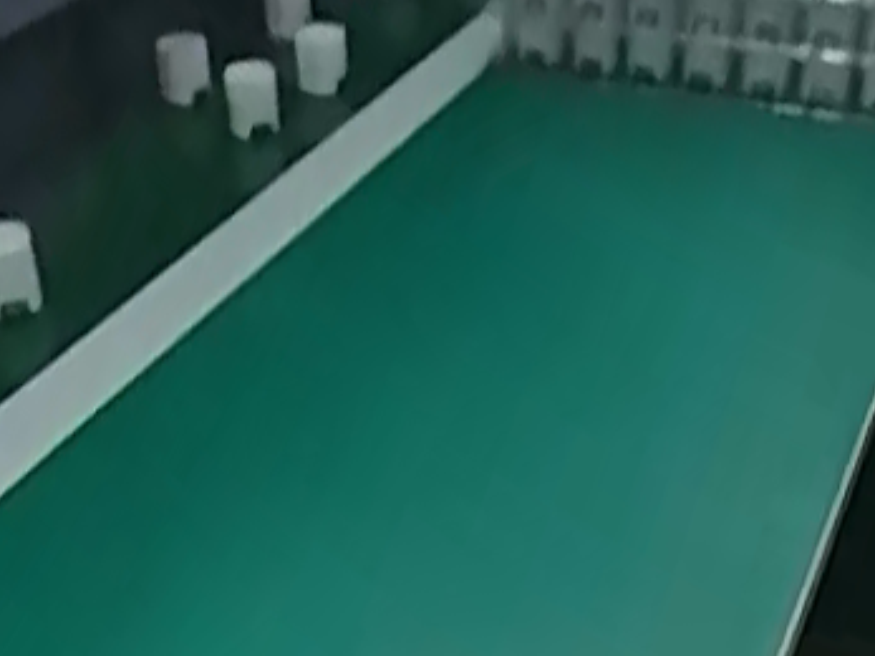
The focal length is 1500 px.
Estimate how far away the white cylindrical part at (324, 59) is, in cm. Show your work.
Edge pixels: (320, 21), (320, 96)
Physical span: about 4.8 cm
Span in pixels = 96 - 21 = 75 px
Distance = focal length * physical span / span in pixels = 1500 * 4.8 / 75 = 96.0 cm
